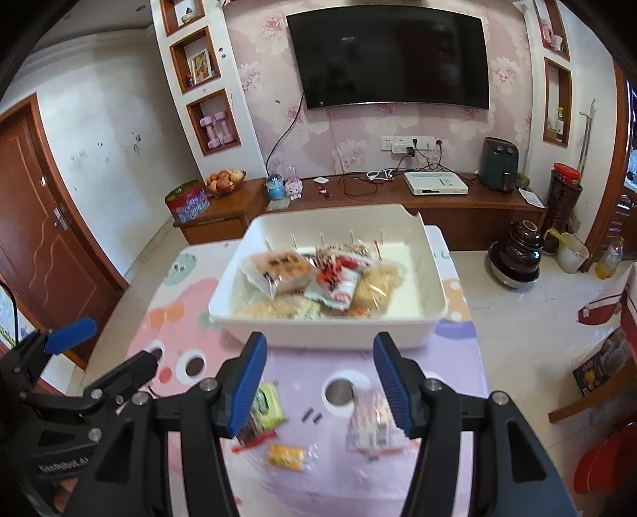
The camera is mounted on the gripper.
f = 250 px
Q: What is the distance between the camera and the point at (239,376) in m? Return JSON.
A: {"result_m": 0.082}
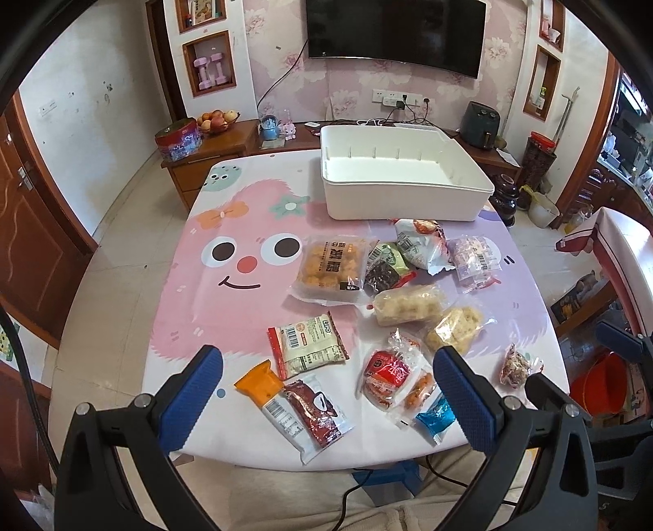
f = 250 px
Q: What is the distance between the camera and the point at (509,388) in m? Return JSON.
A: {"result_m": 0.248}
